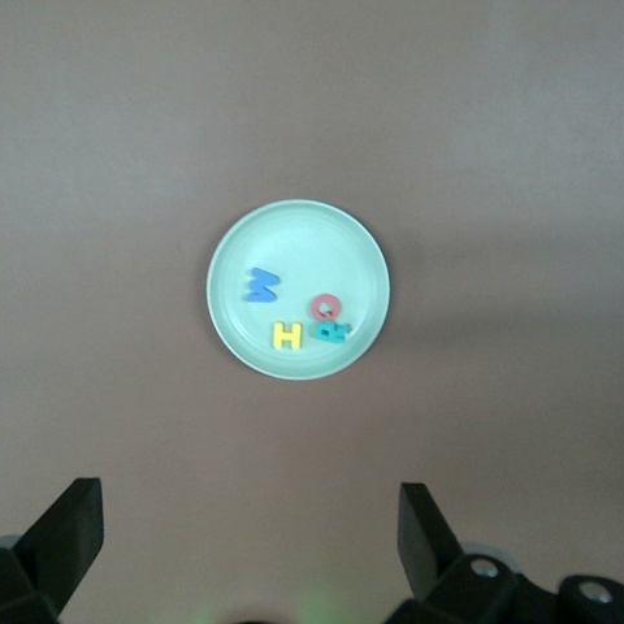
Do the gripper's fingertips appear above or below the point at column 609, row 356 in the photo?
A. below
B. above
A

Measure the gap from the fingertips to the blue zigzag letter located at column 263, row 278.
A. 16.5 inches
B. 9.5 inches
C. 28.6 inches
A

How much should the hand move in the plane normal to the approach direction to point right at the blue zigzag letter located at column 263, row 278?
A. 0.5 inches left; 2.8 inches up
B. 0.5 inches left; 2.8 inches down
A

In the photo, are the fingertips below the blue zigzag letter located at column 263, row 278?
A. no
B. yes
B

